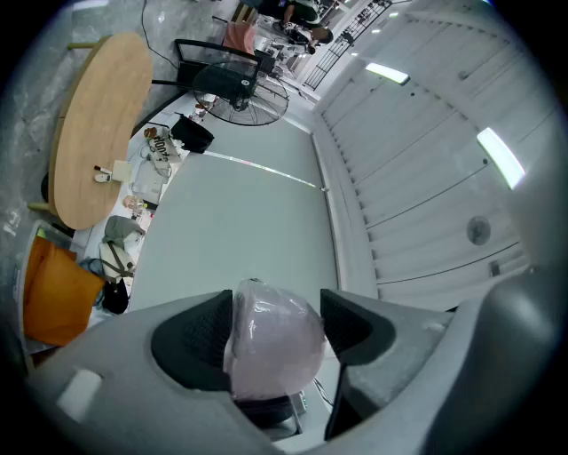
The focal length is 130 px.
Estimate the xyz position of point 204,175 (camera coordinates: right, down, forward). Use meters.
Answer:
(-0.827, -0.529, 1.250)

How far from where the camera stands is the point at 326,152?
238.9 cm

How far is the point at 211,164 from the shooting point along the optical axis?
1341mm

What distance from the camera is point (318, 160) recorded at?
2418 millimetres

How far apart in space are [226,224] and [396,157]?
2.280m

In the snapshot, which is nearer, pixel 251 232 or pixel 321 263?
pixel 251 232

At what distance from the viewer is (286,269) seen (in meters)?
1.265

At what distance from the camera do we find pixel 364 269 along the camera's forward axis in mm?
1472

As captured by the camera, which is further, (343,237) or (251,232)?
(343,237)

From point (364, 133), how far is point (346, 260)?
7.312 ft

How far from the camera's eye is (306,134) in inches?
108.50

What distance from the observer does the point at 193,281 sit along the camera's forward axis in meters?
0.852

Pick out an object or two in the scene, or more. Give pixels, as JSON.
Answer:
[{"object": "pale pink bulb", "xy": [272, 342]}]

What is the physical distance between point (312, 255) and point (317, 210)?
666 mm

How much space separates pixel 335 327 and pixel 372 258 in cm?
192.8

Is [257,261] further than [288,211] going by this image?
No

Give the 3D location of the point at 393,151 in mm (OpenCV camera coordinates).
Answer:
(1566, -1049, 1430)

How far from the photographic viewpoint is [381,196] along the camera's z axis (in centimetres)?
159.0
